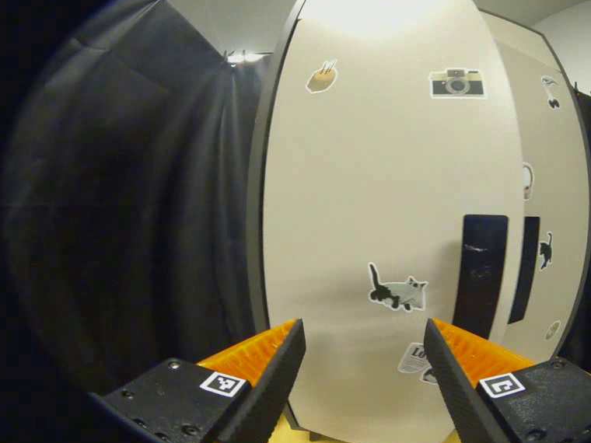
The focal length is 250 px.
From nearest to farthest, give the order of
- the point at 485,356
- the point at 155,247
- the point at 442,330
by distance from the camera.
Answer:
the point at 485,356, the point at 442,330, the point at 155,247

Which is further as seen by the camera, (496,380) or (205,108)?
(205,108)

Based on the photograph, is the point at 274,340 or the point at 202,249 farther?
the point at 202,249

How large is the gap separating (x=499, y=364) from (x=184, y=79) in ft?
2.310

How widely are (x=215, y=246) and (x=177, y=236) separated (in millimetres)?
198

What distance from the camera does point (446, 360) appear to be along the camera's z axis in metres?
0.077

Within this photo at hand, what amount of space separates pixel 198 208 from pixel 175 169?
154mm

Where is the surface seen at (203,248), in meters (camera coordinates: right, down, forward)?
(-0.266, 0.085, 0.671)

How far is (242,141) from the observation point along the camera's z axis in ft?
2.668

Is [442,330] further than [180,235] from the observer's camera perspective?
No

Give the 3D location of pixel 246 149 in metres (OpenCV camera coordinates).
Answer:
(-0.178, -0.272, 0.813)

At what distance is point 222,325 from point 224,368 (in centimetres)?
74.4

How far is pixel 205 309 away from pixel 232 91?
0.764 meters

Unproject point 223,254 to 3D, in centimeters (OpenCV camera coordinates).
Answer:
(-24.3, 12.2, 79.6)

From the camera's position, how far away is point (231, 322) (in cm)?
78.7

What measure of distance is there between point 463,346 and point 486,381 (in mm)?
39

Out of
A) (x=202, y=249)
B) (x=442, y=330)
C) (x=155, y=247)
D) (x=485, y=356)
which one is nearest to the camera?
(x=485, y=356)

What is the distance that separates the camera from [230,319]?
78.8cm

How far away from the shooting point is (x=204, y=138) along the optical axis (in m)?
0.623

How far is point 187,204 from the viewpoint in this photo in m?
0.590

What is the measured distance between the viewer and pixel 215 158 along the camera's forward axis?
705 millimetres

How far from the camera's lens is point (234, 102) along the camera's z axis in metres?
0.752

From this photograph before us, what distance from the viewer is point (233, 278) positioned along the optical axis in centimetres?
83.4
